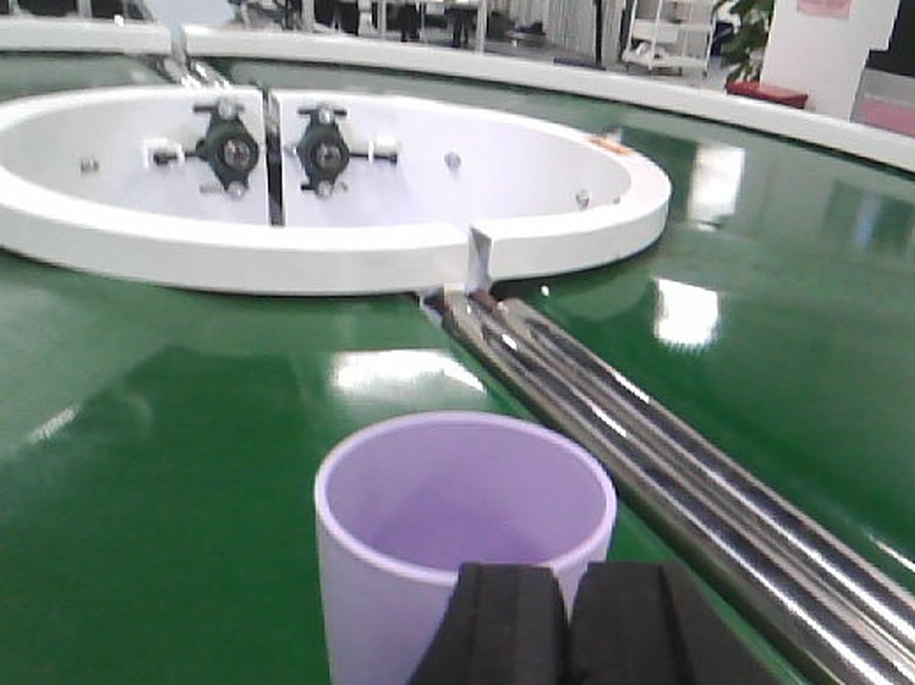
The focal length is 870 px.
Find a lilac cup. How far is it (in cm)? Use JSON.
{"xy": [462, 537], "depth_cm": 27.4}
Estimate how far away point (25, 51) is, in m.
1.292
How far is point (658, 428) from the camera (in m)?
0.494
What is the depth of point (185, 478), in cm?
39.4
